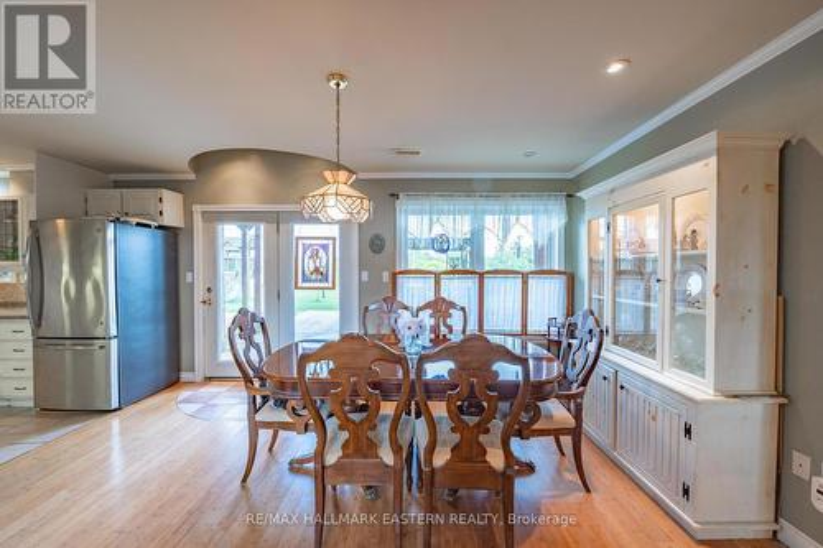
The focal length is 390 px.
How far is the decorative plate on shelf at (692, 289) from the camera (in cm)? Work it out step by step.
Endpoints: (690, 265), (690, 308)
Physical size ≈ 24.3 cm
Apparent size = 308 − 265 = 43 px
Depth = focal length × physical size ÷ apparent size = 390 × 24.3 ÷ 43 = 220.4 cm
